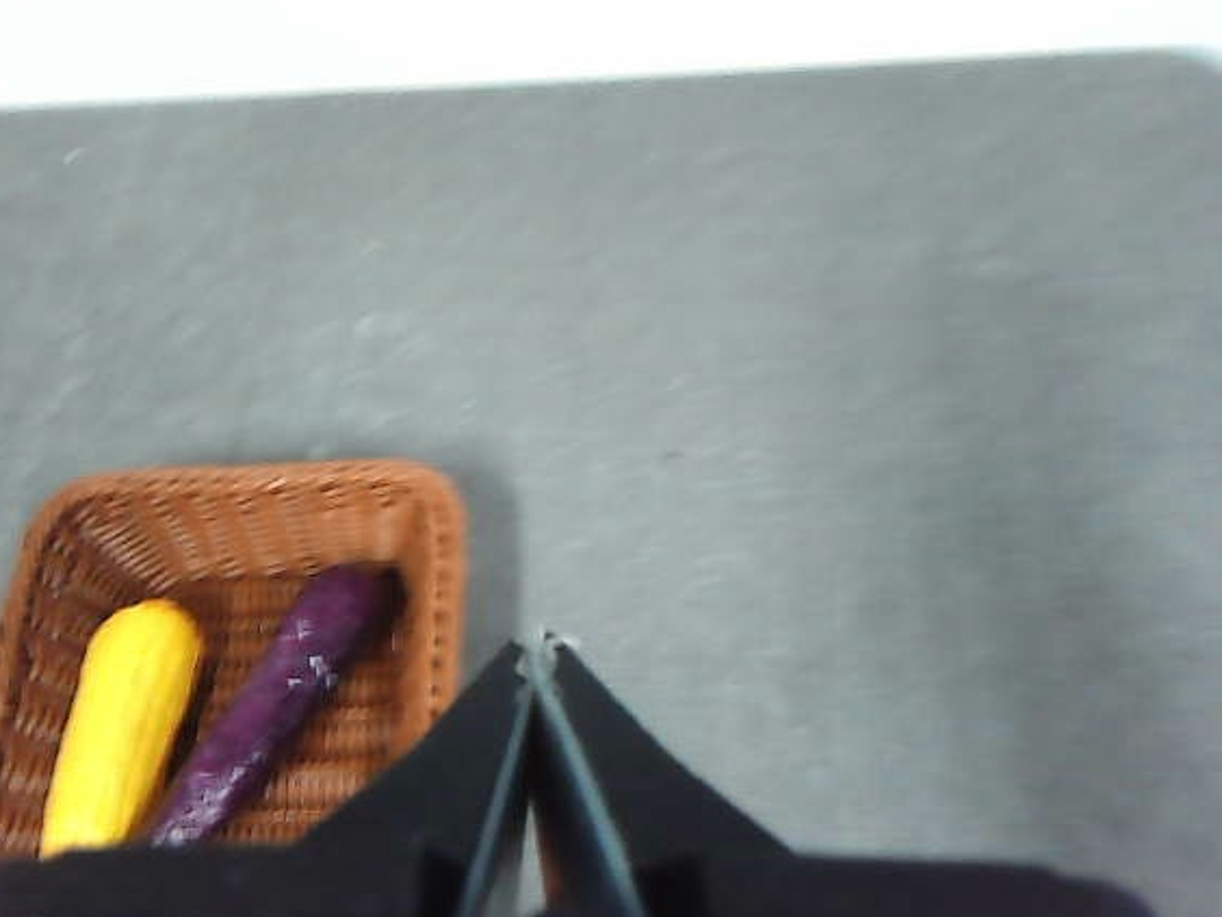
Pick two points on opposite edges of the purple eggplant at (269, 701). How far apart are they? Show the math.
Physical span ≈ 2.9 cm
Edge pixels: (246, 684), (303, 727)
Span in pixels = √((303 − 246)² + (727 − 684)²) = 71 px
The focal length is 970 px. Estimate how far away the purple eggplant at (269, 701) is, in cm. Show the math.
Distance = focal length × physical span ÷ span in pixels = 970 × 2.9 ÷ 71 = 39.6 cm
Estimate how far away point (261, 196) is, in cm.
61.3
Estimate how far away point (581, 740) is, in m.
0.099
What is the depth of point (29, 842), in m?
0.391
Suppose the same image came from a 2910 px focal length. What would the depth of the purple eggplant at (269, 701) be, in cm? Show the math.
Distance = focal length × physical span ÷ span in pixels = 2910 × 2.9 ÷ 71 = 118.9 cm
